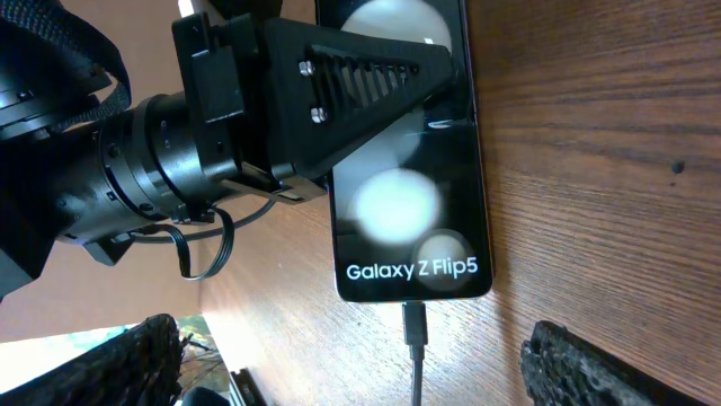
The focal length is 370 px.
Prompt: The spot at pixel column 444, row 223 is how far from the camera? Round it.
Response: That's 16 centimeters.

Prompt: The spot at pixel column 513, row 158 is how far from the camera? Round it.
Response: That's 15 centimeters.

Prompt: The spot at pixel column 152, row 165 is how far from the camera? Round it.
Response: That's 16 centimeters.

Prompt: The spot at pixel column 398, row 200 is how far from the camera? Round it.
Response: That's 17 centimeters.

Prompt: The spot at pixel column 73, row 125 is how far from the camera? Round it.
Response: That's 19 centimeters.

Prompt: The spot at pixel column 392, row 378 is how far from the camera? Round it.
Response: That's 23 centimeters.

